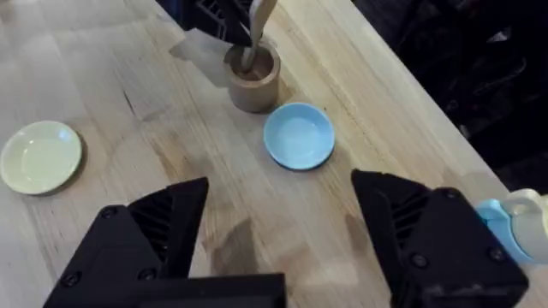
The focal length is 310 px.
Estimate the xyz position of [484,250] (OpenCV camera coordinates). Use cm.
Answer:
(7.4, 3.6, 11.1)

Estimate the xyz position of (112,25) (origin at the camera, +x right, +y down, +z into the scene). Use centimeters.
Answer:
(-20.7, -15.7, 39.3)

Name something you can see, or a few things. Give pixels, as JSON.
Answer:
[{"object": "brown cup", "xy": [253, 78]}]

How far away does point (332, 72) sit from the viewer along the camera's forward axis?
0.39 m

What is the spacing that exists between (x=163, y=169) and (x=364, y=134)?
22.8 cm

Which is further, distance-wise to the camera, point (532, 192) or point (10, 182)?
point (10, 182)

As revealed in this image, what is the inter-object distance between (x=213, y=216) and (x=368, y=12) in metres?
1.49

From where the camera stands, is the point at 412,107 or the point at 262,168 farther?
the point at 412,107

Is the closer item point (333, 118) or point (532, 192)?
point (532, 192)

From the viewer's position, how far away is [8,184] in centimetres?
31.4

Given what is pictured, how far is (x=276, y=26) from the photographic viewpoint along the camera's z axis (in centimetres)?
40.5

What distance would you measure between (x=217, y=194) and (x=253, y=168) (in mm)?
47

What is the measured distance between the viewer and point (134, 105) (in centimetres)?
36.0

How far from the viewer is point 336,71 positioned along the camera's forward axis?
0.39 metres

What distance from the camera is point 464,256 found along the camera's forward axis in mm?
110

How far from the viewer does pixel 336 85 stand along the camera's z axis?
15.05 inches

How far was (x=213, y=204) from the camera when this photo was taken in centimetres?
32.9
